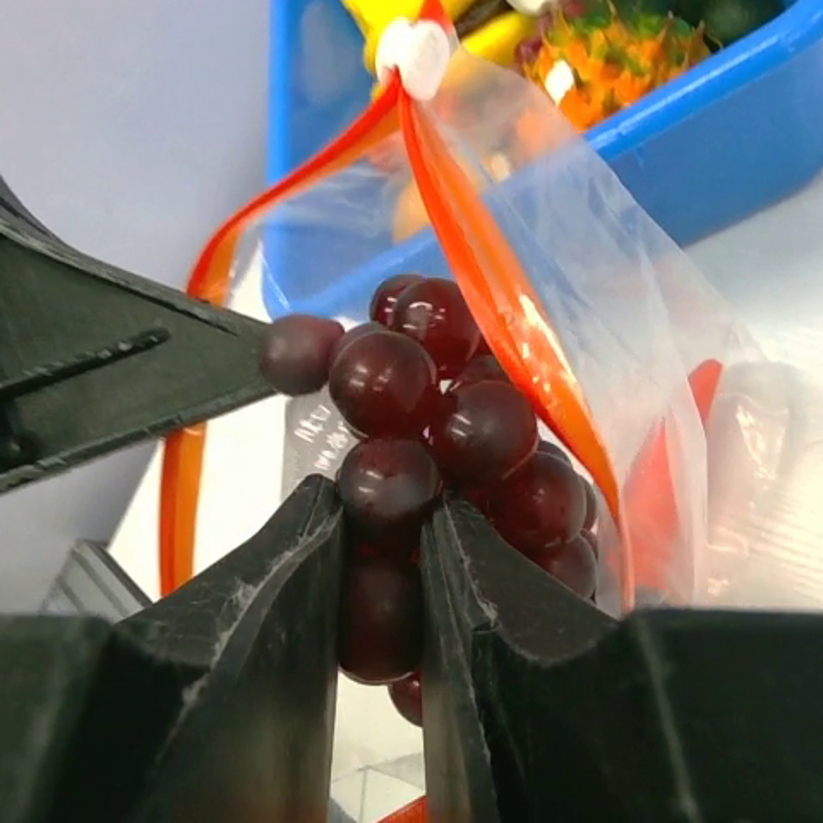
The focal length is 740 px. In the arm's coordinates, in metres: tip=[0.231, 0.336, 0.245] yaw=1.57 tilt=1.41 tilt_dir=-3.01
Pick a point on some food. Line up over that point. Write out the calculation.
Food: pixel (446, 432)
Going straight down, the gripper lands at: (746, 653)
Error right in the picture ≈ 0.019 m, ignoring height (the point only appears left of the landing spot because of the viewpoint)
Error up in the picture ≈ 0.007 m
Picture right, in the arm's axes = (cos(yaw), sin(yaw)) = (cos(1.57), sin(1.57)) = (0.001, 1.000)
Picture up, in the arm's axes = (-sin(yaw), cos(yaw)) = (-1.000, 0.001)
Move = error right · picture right + error up · picture up = 0.019 · (0.001, 1.000) + 0.007 · (-1.000, 0.001) = (-0.007, 0.019) m
Target = tip + move = (0.231, 0.336) + (-0.007, 0.019) = (0.224, 0.355) m
Length of the move = √((-0.007)² + 0.019²) = 0.02025 m
Lined up before moving (within 0.02 m)? 0.02025 ≥ 0.02, so no
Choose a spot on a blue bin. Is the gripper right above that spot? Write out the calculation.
Blue bin: pixel (719, 144)
Going straight down, the gripper lands at: (746, 653)
Error right in the picture ≈ 0.055 m, ignoring height (the point only appears left of the landing spot because of the viewpoint)
Error up in the picture ≈ 0.194 m
Picture right, in the arm's axes = (cos(yaw), sin(yaw)) = (cos(1.57), sin(1.57)) = (0.001, 1.000)
Picture up, in the arm's axes = (-sin(yaw), cos(yaw)) = (-1.000, 0.001)
Move = error right · picture right + error up · picture up = 0.055 · (0.001, 1.000) + 0.194 · (-1.000, 0.001) = (-0.194, 0.055) m
Target = tip + move = (0.231, 0.336) + (-0.194, 0.055) = (0.037, 0.391) m
Length of the move = √((-0.194)² + 0.055²) = 0.202 m
Lined up (within 0.02 m)? 0.202 ≥ 0.02, so no
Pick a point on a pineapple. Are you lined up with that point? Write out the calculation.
Pineapple: pixel (609, 50)
Going straight down, the gripper lands at: (746, 653)
Error right in the picture ≈ 0.028 m, ignoring height (the point only appears left of the landing spot because of the viewpoint)
Error up in the picture ≈ 0.242 m
Picture right, in the arm's axes = (cos(yaw), sin(yaw)) = (cos(1.57), sin(1.57)) = (0.001, 1.000)
Picture up, in the arm's axes = (-sin(yaw), cos(yaw)) = (-1.000, 0.001)
Move = error right · picture right + error up · picture up = 0.028 · (0.001, 1.000) + 0.242 · (-1.000, 0.001) = (-0.242, 0.028) m
Target = tip + move = (0.231, 0.336) + (-0.242, 0.028) = (-0.011, 0.364) m
Length of the move = √((-0.242)² + 0.028²) = 0.244 m
Lined up (within 0.02 m)? 0.244 ≥ 0.02, so no
